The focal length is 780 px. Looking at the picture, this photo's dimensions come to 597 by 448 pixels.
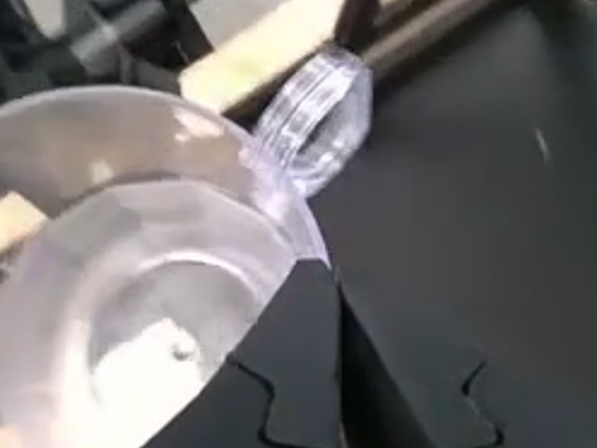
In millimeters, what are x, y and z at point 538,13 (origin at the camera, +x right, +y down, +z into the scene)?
(192, -170, 625)

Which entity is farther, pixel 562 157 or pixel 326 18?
pixel 326 18

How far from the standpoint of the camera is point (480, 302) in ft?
1.615

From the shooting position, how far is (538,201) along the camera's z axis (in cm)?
52.1

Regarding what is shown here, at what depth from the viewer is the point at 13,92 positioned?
14.29 inches

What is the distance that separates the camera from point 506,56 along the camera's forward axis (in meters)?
0.610

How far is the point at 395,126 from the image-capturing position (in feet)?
1.997

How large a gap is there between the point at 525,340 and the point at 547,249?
0.213 ft

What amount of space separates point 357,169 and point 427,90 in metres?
0.090

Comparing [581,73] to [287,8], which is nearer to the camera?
[581,73]

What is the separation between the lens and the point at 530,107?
22.47 inches

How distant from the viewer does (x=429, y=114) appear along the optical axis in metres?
0.602

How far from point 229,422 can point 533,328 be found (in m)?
0.432

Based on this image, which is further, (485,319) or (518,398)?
(485,319)

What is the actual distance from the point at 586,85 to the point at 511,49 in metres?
0.072

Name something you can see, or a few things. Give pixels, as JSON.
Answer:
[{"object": "clear glass cup", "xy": [78, 292]}]

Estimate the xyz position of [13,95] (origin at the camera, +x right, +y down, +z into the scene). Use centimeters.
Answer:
(-13.7, -6.2, 36.3)

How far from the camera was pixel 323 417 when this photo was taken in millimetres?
66
